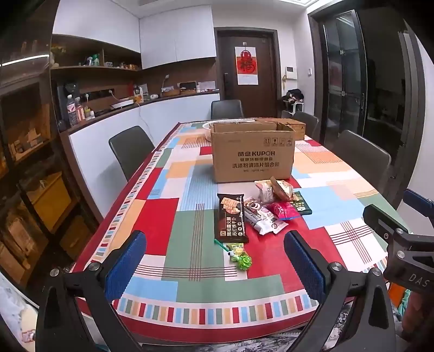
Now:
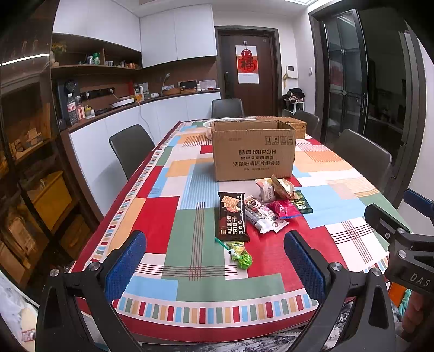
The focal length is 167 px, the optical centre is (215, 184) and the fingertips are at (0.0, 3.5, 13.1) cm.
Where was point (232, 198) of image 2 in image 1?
[231, 199]
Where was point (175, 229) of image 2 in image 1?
[175, 231]
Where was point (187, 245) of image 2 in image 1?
[187, 246]
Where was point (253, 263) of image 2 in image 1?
[252, 264]
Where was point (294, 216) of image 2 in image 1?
[293, 217]
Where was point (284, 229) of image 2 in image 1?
[283, 230]
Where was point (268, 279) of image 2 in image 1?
[267, 279]
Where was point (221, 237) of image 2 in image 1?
[221, 238]
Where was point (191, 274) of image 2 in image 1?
[191, 275]
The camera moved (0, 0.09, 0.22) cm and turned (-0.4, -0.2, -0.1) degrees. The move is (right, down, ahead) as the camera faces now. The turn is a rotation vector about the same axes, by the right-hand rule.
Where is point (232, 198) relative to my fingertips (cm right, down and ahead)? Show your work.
In image 1: (231, 199)
Lens distortion: small
Corrected for the turn = (231, 199) rotated by (0.4, 0.2, 0.1) degrees = (232, 198)
Disparity in x = 232 - 232 = 0 px, too small to triangulate
Depth by eye: about 36.3 cm
Right of the camera = (x - centre x) * depth / focal length = (232 - 215) * 36.3 / 167 = 3.7 cm
Down from the camera = (y - centre y) * depth / focal length = (198 - 184) * 36.3 / 167 = 3.0 cm
From the fingertips = (right, down, depth) - fingertips = (3.7, 3.0, 36.3) - (0.0, 3.5, 13.1) = (3.7, -0.5, 23.2) cm
Would closing now pinch that exact spot? no
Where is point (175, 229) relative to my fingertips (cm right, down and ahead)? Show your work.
In image 1: (175, 231)
Lens distortion: small
Corrected for the turn = (175, 231) rotated by (0.4, 0.2, 0.1) degrees = (176, 230)
Disparity in x = 176 - 175 = 1 px, too small to triangulate
Depth by eye: about 34.2 cm
Right of the camera: about -8.5 cm
Down from the camera: about 9.7 cm
From the fingertips = (right, down, depth) - fingertips = (-8.5, 9.7, 34.2) - (0.0, 3.5, 13.1) = (-8.5, 6.2, 21.1) cm
Would closing now pinch that exact spot? no
